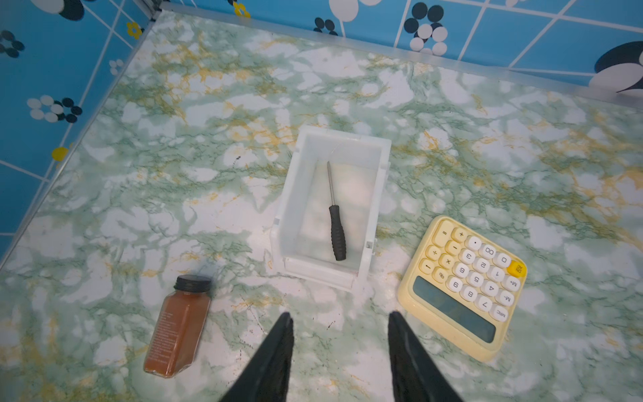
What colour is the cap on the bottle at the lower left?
The bottle's cap is black.
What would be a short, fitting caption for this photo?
Screwdriver in a white bin
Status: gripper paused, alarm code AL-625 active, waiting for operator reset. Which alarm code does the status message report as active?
AL-625
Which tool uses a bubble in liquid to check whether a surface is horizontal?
A spirit level
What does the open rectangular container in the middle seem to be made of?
Plastic
Estimate depth: the white bin near column 289, row 208. Round it.
0.29m, roughly.
